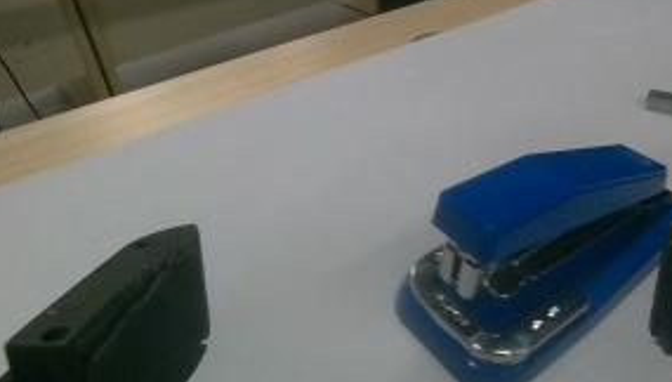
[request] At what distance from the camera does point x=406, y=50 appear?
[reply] 0.368 m
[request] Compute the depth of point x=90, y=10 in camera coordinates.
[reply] 1.268 m
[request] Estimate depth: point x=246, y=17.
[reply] 1.527 m
